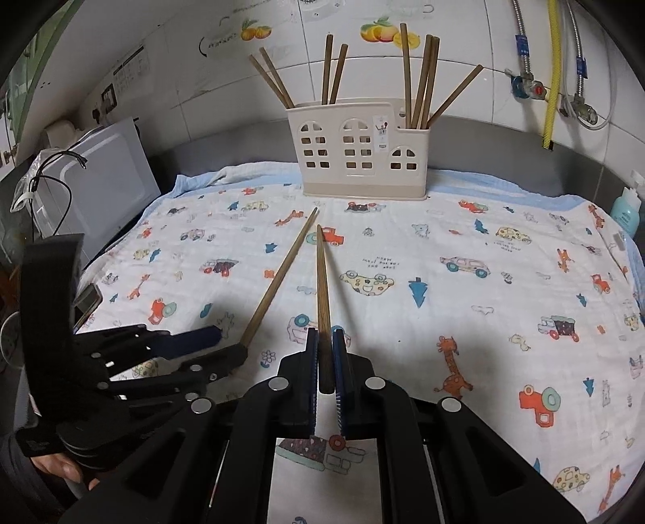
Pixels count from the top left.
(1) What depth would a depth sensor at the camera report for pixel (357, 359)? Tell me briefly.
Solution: Maybe 99 mm.
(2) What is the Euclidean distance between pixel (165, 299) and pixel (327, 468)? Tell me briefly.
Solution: About 251 mm.
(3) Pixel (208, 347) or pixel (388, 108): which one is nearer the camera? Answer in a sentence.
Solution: Pixel (208, 347) sits closer.
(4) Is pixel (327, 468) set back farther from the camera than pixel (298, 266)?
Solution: No.
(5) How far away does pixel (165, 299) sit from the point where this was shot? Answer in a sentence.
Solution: It's 254 mm away.
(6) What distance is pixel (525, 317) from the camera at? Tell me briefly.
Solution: 171 mm from the camera.
